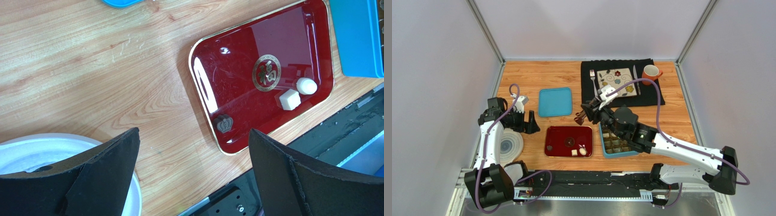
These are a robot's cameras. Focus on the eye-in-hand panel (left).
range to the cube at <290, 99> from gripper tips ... 22 cm
